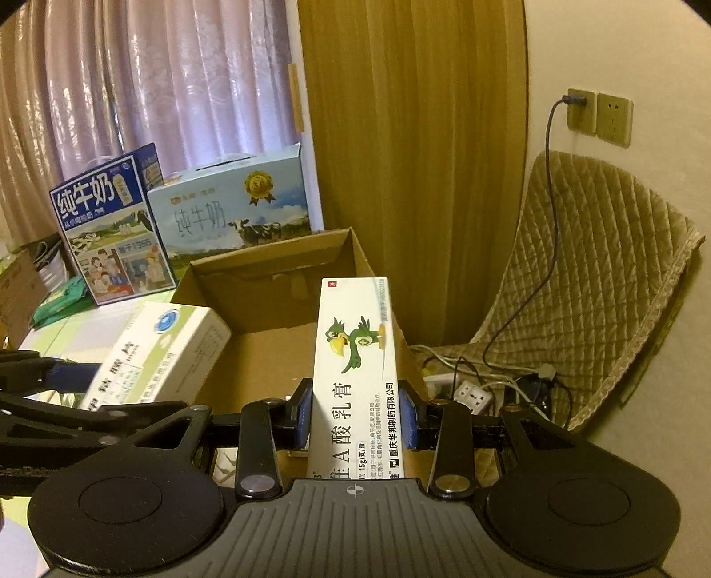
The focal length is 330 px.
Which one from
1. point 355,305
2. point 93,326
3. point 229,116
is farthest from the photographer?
point 229,116

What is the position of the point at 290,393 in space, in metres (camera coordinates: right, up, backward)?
(-0.074, -0.100, -0.375)

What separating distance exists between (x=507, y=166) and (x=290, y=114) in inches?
37.60

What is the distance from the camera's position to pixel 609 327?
442 millimetres

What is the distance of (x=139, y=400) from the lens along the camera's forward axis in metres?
0.138

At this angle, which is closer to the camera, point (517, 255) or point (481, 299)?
point (517, 255)

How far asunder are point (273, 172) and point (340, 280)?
391 millimetres

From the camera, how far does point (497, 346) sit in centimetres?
78.6

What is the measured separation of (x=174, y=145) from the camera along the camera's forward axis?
1.218m

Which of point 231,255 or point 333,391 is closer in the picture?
point 333,391

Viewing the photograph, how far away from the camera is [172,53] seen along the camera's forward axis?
37.71 inches

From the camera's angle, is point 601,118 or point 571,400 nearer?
point 601,118

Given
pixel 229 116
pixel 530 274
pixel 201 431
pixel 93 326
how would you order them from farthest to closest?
pixel 229 116
pixel 530 274
pixel 93 326
pixel 201 431

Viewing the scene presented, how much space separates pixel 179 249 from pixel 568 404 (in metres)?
0.802

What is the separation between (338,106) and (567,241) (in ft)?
1.684

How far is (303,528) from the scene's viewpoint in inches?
1.80

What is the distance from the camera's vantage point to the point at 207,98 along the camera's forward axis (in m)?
1.115

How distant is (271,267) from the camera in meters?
0.405

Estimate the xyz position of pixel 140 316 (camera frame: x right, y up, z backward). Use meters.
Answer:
(-0.139, -0.006, -0.185)

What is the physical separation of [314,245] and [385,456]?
32.0 cm

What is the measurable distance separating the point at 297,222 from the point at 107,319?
42.9 centimetres

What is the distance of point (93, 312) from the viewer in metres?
0.555

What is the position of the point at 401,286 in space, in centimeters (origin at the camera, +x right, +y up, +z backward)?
(12.0, 5.4, -84.0)
